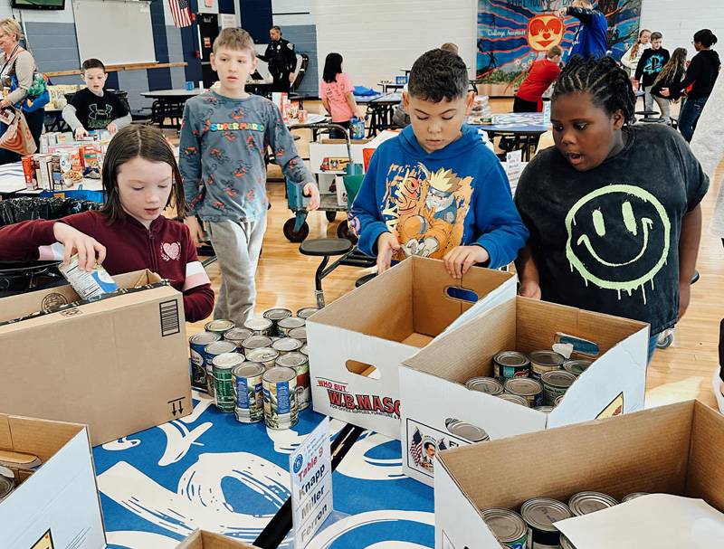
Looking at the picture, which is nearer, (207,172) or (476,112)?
(207,172)

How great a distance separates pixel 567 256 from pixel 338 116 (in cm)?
677

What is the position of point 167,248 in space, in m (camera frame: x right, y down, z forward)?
(-0.57, -0.08, 1.88)

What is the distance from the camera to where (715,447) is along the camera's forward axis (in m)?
0.92

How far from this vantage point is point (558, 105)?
1.53 meters

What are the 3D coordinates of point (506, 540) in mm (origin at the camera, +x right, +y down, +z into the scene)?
(181, 334, 798)

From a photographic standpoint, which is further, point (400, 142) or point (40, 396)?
point (400, 142)

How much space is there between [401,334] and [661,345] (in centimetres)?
241

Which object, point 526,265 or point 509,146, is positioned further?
point 509,146

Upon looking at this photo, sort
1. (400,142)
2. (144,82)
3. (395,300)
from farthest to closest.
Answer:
(144,82), (400,142), (395,300)

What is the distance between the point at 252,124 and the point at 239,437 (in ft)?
6.75

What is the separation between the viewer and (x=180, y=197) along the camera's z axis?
2.14 meters

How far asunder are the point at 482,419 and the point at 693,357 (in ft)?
9.59

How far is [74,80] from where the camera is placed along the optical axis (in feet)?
35.9

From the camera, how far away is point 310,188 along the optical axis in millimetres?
2992

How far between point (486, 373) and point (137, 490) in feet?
2.39

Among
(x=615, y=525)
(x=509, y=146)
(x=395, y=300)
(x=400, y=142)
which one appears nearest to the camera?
(x=615, y=525)

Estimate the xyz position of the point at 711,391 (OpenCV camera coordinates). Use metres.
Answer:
(1.68, 0.56, 3.06)

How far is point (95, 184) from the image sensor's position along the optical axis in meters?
3.88

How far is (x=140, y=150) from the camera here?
5.82 feet

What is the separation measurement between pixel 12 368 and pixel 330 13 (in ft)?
48.1

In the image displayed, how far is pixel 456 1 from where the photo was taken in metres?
13.7

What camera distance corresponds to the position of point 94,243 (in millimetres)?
1442
